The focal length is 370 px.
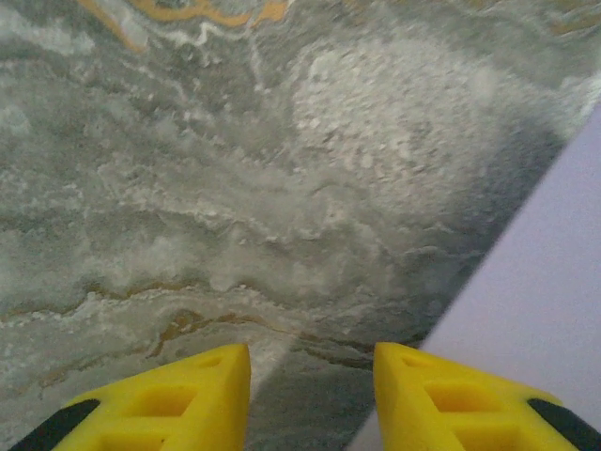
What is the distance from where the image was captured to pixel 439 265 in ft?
0.405

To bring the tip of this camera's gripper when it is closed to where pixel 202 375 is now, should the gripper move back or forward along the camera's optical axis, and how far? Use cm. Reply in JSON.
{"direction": "back", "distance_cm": 2.0}

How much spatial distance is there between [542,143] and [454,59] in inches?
1.99

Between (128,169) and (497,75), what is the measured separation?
11.2 cm

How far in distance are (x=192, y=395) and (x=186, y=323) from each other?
27 mm

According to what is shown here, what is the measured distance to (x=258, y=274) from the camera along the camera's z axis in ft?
0.322

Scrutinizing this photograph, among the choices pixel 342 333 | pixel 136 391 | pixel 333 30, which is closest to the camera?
pixel 136 391

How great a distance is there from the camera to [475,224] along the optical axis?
0.126 metres

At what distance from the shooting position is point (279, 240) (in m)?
0.098

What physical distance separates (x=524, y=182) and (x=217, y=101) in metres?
0.111

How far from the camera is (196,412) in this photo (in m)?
0.060

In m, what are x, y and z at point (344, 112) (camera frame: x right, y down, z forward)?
(0.010, -0.030, 0.098)

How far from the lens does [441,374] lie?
0.072 meters

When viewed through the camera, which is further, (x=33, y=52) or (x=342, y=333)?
(x=342, y=333)

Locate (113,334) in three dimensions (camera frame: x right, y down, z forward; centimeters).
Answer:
(-4.5, 2.6, 8.6)

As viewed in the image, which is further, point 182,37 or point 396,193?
point 396,193

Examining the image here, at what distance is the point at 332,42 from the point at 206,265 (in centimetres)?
6.5

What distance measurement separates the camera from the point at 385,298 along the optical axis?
0.117 metres

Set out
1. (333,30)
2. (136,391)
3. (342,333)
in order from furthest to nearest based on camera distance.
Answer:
(342,333) > (333,30) > (136,391)

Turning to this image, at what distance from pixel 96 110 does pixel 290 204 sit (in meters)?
0.049

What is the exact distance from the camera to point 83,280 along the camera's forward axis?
8.1cm

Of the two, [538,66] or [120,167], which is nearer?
[120,167]

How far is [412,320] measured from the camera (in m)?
0.124

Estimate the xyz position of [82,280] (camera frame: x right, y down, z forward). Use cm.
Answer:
(-5.0, 1.2, 8.1)

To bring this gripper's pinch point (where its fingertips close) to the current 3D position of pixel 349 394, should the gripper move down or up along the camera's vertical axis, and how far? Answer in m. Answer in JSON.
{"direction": "down", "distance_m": 0.020}

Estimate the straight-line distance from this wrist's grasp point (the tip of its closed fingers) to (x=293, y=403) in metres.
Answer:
0.027

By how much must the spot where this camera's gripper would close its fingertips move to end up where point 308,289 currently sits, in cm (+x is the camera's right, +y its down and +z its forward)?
(0.0, -1.7, 1.2)
